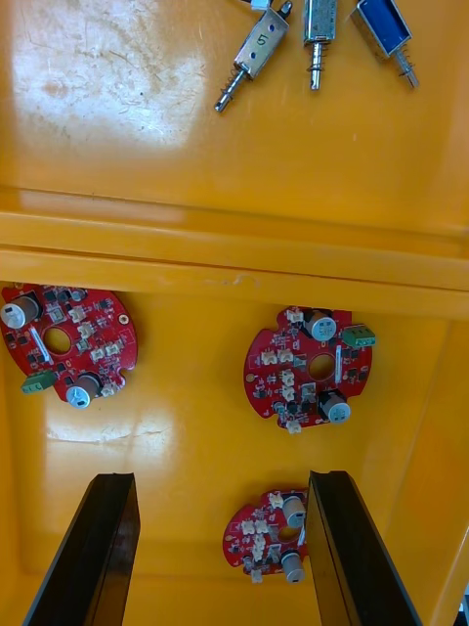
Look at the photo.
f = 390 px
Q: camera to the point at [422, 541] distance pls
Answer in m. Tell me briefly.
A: The point at [422, 541] lies at roughly 0.275 m from the camera.
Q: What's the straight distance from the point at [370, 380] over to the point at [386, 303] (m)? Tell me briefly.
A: The point at [370, 380] and the point at [386, 303] are 0.105 m apart.
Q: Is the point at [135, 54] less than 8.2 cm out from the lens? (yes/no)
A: no
